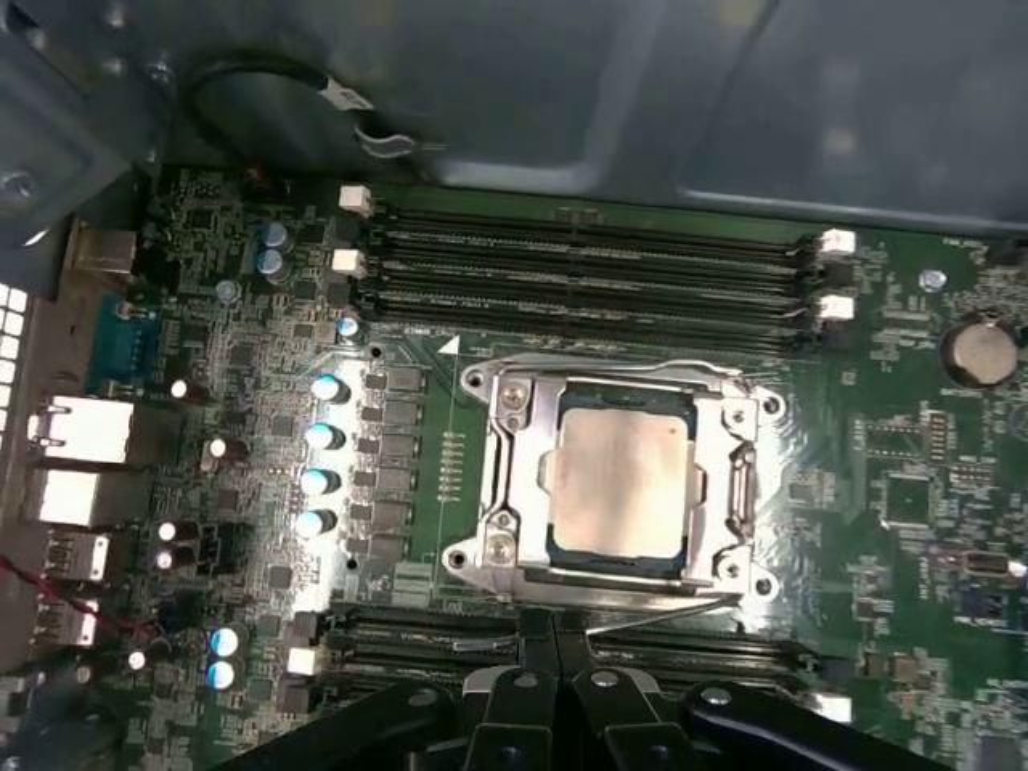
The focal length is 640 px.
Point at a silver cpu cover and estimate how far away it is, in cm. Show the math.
Position in the image: (607, 482)
Edge pixels: (486, 471), (753, 493)
Apparent span = sqrt((753 - 486)**2 + (493 - 471)**2) = 268 px
Actual span ~ 8.2 cm
Depth = focal length * actual span / apparent span = 640 * 8.2 / 268 = 19.6 cm
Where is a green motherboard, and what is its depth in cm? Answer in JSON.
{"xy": [890, 521], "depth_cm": 19.8}
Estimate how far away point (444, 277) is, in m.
0.20
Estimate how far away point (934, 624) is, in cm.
19.4
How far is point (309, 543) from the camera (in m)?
0.19
